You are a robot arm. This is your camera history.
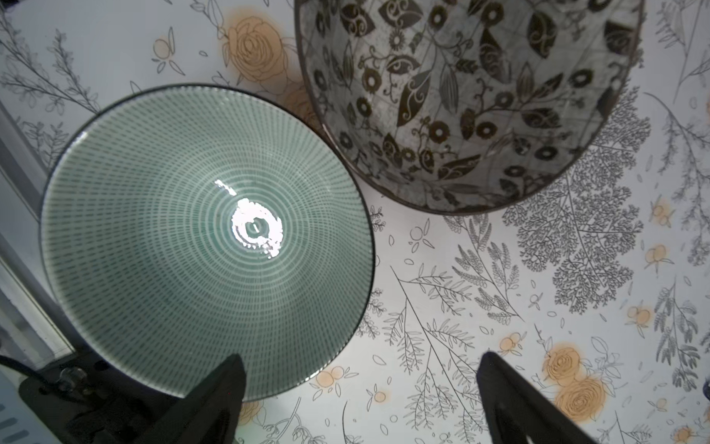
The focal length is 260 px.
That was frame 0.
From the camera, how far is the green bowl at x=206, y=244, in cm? 14 centimeters
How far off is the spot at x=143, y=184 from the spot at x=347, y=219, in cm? 9 centimeters
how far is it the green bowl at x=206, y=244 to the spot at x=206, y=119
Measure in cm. 6 centimeters
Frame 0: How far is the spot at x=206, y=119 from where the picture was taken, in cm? 10 centimeters
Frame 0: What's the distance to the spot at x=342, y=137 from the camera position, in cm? 9 centimeters
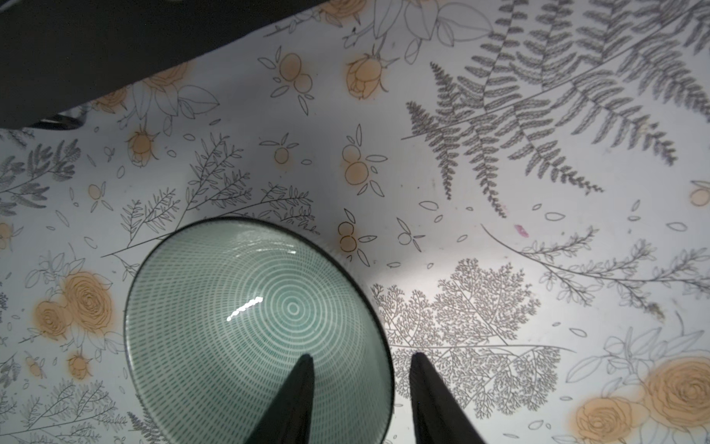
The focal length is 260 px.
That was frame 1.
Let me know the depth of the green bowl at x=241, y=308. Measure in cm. 15 centimeters
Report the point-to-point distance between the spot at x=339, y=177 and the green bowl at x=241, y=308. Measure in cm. 9 centimeters
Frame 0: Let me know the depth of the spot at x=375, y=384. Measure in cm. 18 centimeters
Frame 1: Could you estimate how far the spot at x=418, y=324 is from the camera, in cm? 15 centimeters
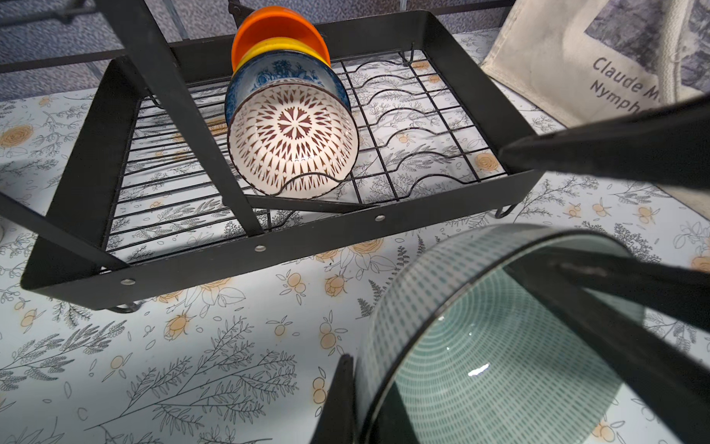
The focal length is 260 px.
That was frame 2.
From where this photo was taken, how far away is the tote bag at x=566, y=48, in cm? 30 centimeters
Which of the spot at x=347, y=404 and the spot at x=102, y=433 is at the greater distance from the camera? the spot at x=102, y=433
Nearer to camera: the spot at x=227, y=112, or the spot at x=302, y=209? the spot at x=302, y=209
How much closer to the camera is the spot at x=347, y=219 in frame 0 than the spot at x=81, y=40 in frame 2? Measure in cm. 27 centimeters
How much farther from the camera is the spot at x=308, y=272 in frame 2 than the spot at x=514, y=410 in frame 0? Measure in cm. 18 centimeters
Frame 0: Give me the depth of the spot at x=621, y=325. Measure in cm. 19 centimeters
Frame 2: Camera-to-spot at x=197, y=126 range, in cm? 12 centimeters
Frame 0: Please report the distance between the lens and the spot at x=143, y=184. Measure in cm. 11 centimeters
